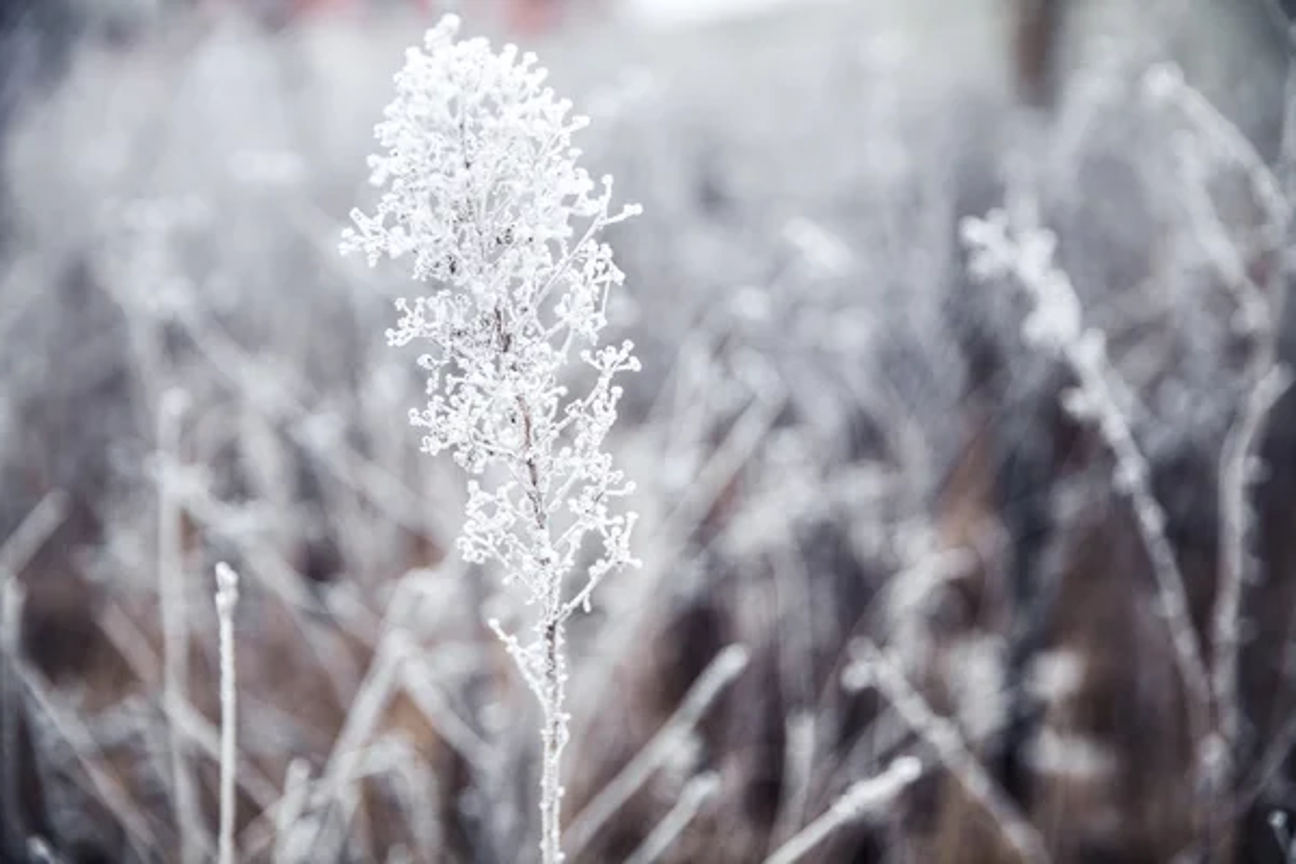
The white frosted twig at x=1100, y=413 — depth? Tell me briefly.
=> 48.1 cm or so.
